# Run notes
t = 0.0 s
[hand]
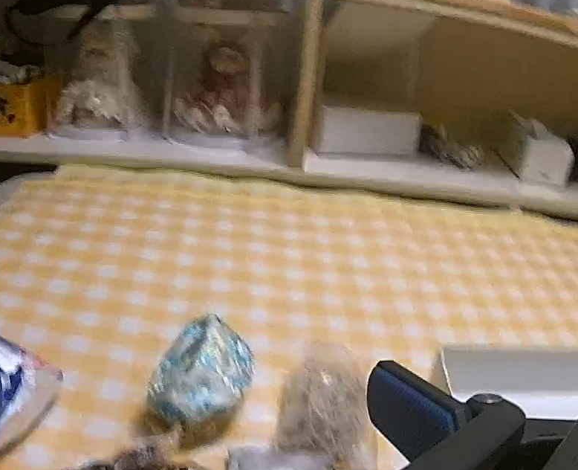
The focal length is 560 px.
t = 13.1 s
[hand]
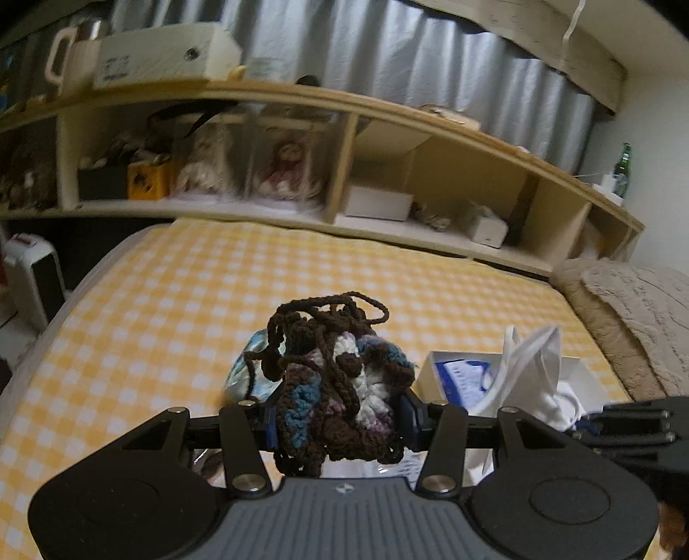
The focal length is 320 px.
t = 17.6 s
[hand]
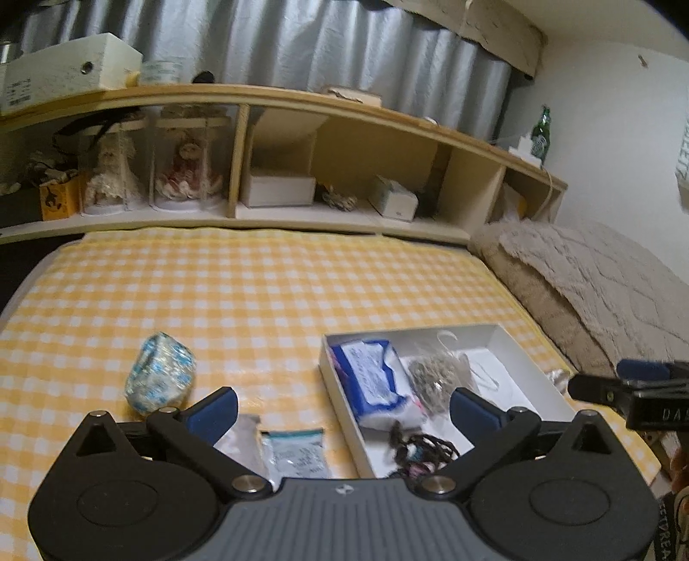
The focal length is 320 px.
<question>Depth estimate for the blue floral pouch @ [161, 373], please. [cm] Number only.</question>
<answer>28.3</answer>
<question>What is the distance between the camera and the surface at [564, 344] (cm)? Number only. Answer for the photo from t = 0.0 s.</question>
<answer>55.2</answer>
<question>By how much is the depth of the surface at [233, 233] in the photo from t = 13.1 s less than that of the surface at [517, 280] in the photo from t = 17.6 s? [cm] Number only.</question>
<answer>11.2</answer>
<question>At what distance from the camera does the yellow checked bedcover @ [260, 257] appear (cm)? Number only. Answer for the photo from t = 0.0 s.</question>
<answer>60.8</answer>
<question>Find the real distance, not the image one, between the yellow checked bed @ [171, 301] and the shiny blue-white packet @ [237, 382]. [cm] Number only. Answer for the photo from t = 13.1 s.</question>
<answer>19.3</answer>
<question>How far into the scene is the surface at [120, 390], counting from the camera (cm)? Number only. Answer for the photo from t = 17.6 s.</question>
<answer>29.5</answer>
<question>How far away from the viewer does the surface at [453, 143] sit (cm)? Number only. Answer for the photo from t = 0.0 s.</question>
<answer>91.4</answer>
